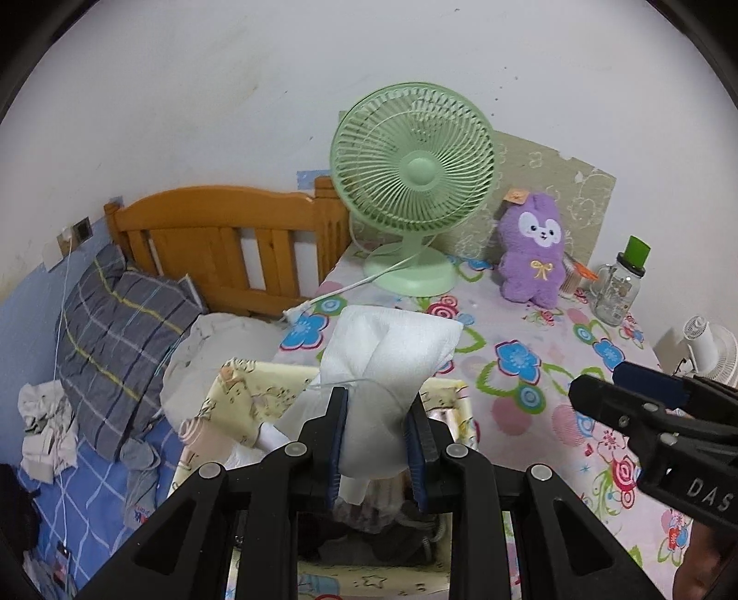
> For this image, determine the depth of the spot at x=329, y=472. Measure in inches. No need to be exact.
Close to 3 in.
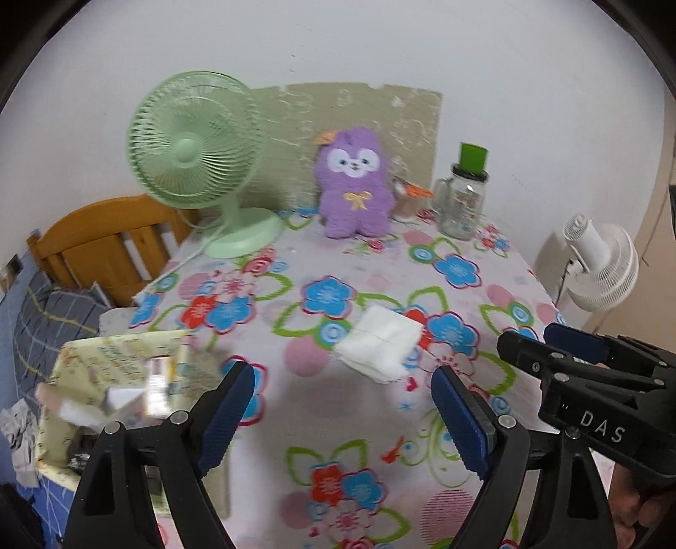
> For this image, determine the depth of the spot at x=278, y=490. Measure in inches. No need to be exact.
Close to 7 in.
